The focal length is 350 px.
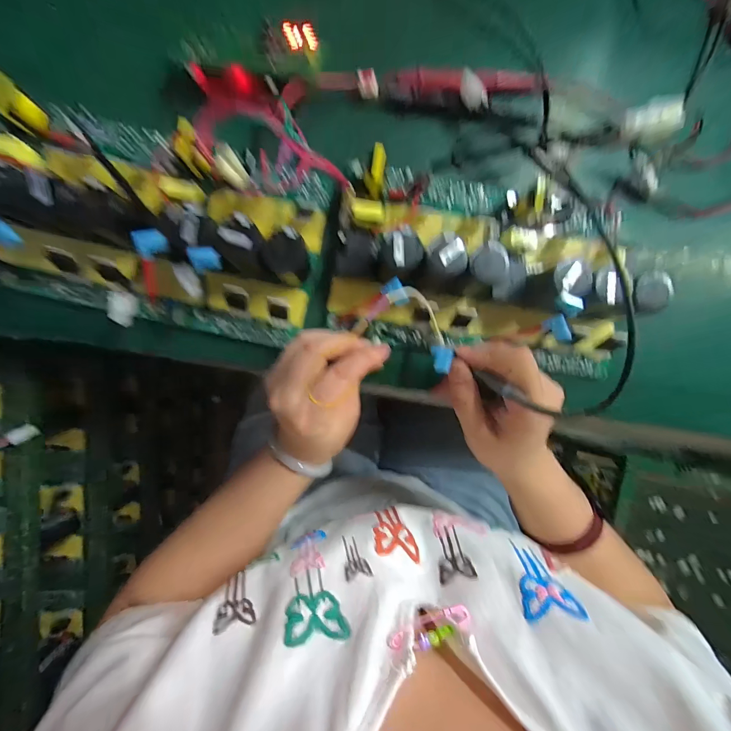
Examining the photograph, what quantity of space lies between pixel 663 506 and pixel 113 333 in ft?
2.579

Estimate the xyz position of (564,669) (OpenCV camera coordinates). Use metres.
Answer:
(0.118, 0.181, 0.210)

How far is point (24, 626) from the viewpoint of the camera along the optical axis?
13.68 inches

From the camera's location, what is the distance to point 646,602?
0.308 metres

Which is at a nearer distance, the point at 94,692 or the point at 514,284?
the point at 94,692

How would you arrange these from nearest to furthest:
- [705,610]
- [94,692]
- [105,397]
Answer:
[94,692], [105,397], [705,610]

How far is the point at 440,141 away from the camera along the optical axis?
0.299m

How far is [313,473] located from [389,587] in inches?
4.19

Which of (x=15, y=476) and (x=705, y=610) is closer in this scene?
(x=15, y=476)

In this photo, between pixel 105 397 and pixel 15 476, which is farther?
pixel 105 397

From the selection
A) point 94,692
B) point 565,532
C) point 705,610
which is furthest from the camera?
point 705,610

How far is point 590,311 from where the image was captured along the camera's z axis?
314 mm

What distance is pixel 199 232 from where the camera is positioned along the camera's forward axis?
229 mm

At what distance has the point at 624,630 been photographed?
0.223m

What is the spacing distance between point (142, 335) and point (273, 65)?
22.7 cm

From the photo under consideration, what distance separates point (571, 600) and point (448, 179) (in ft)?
1.059

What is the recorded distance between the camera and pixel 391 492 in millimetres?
423

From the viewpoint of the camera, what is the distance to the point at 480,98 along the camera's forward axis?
0.894ft

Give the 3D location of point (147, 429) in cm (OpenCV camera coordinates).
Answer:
(-37.9, 11.1, 61.3)

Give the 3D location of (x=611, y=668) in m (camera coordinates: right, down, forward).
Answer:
(0.144, 0.177, 0.205)

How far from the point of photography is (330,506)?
0.415 metres

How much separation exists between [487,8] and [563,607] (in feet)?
1.543

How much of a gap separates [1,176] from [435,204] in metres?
0.294
